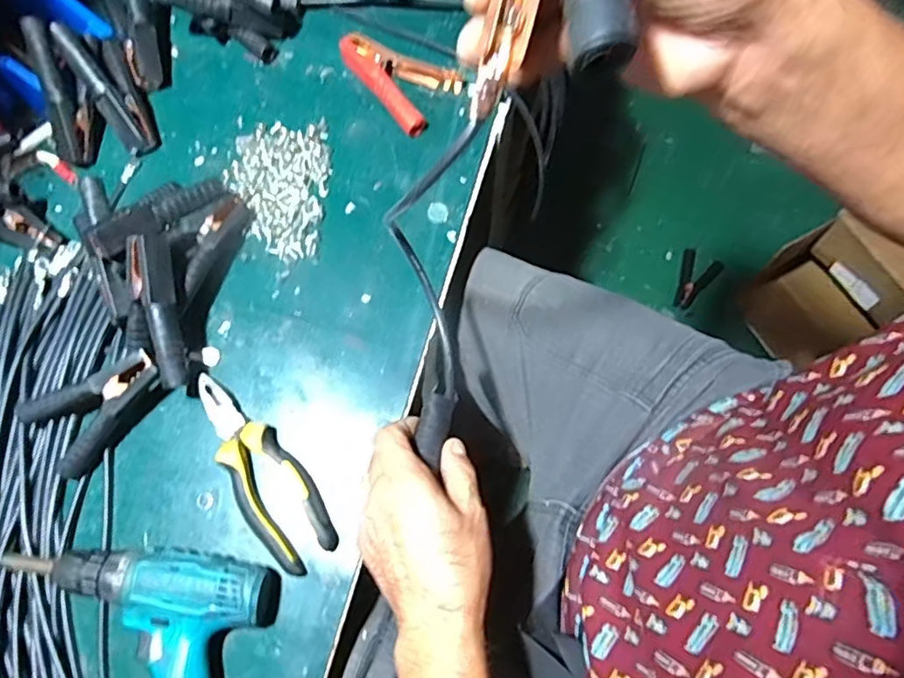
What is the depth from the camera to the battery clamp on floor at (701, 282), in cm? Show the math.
Opposite edges: (696, 255), (671, 305)
Real size parallel to the image plane: about 12.7 cm
Apparent size = sqrt((696 - 671)^2 + (305 - 255)^2) = 56 px
Focal length: about 580 px
Distance from the camera = focal length * real size / apparent size = 580 * 12.7 / 56 = 131.5 cm
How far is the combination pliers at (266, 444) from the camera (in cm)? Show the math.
Opposite edges: (204, 370), (325, 551)
Real size parallel to the image plane: about 19.6 cm
Apparent size = sqrt((325 - 204)^2 + (551 - 370)^2) = 218 px
Distance from the camera = focal length * real size / apparent size = 580 * 19.6 / 218 = 52.1 cm
